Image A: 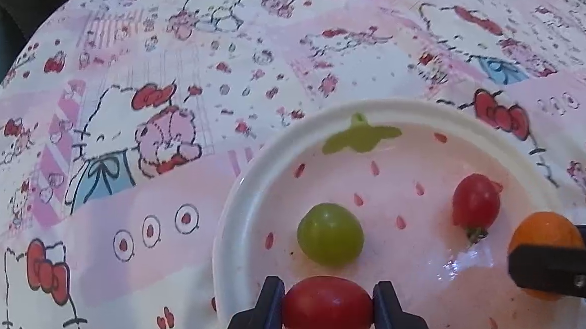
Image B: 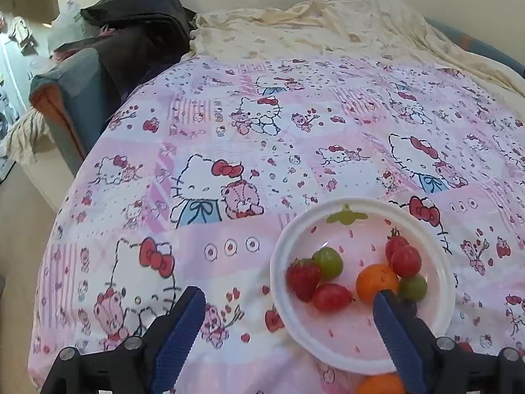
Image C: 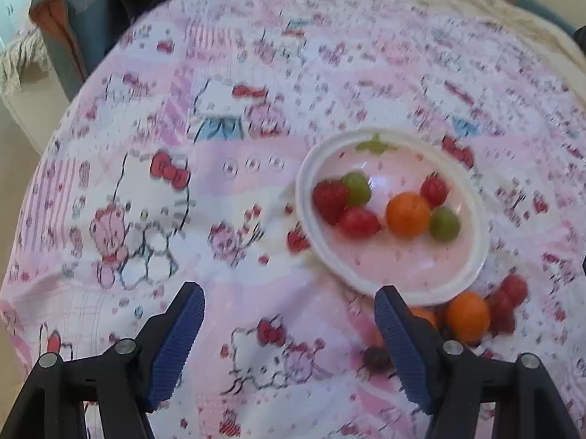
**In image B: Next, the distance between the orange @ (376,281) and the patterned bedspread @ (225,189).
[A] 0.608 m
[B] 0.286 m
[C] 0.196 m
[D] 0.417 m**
C

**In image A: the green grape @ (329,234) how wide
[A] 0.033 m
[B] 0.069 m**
A

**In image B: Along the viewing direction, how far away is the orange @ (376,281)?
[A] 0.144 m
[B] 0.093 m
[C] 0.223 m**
C

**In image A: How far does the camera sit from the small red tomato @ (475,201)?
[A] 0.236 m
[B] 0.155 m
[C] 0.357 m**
B

